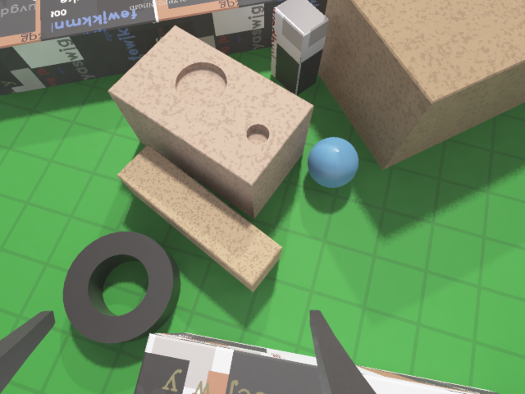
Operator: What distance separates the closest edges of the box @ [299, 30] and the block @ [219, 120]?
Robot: 1.3 inches
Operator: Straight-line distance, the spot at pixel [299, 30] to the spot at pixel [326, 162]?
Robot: 3.0 inches
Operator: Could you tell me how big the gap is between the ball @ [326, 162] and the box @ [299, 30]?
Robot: 1.8 inches
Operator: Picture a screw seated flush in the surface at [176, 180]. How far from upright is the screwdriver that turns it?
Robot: 0 deg
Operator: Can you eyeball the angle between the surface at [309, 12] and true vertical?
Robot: 90 deg
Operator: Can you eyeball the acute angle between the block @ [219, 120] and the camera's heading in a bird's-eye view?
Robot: 55 deg
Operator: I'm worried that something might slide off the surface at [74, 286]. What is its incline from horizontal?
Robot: 0 deg
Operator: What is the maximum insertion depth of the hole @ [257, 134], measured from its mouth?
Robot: 0.2 inches
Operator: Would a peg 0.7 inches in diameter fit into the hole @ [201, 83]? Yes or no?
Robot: yes
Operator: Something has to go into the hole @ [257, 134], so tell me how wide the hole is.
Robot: 0.5 inches
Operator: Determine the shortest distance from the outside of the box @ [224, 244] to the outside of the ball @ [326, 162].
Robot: 1.9 inches
